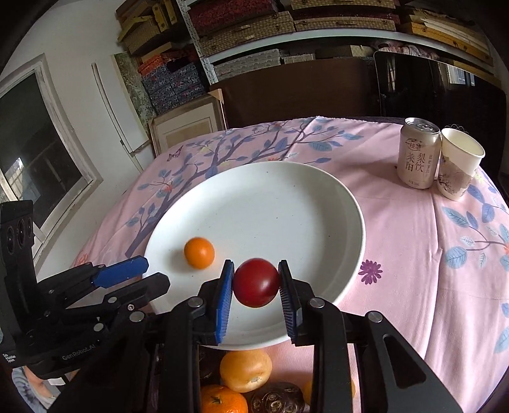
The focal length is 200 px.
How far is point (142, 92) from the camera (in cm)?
110.3
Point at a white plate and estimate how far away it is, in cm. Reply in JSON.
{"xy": [273, 211], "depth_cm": 25.2}
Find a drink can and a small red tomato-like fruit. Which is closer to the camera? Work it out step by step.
Drink can: at (421, 166), depth ≈ 18.2 cm
Small red tomato-like fruit: at (257, 278), depth ≈ 10.3 cm
Depths: 10.3 < 18.2
Answer: small red tomato-like fruit
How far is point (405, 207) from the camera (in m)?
0.20
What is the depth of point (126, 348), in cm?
4.6
